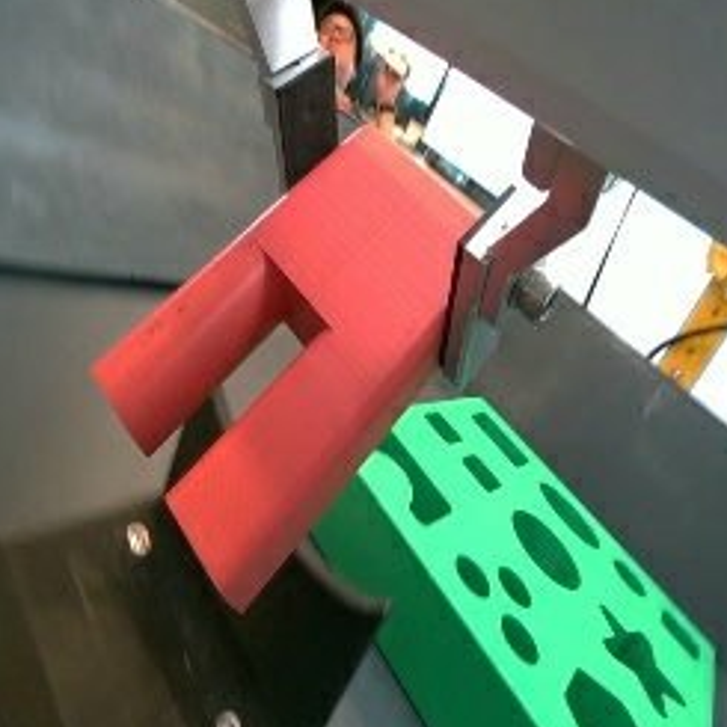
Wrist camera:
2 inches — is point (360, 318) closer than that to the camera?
No.

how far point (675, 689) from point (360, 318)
It's about 11.3 inches.

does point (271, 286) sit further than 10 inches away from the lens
No.

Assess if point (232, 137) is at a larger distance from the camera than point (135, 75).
Yes.

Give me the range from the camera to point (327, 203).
Somewhere near 5.6 inches.

